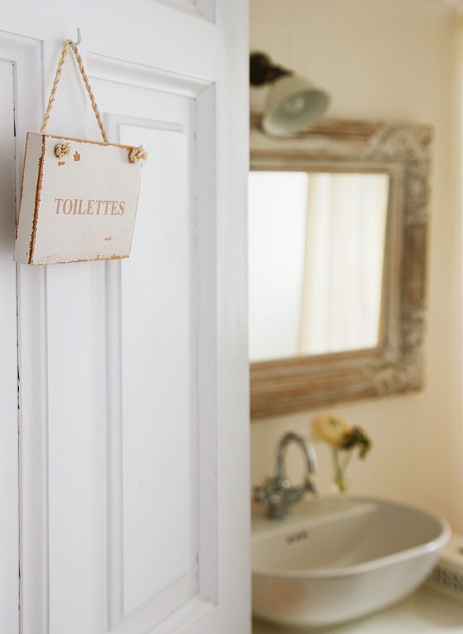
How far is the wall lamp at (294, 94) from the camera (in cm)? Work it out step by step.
Edges: (267, 55), (267, 134)
Real span ≈ 17.9 cm
Span in the image = 134 - 55 = 79 px
Focal length ≈ 700 px
Distance from the camera = focal length * real span / span in the image = 700 * 17.9 / 79 = 158.6 cm
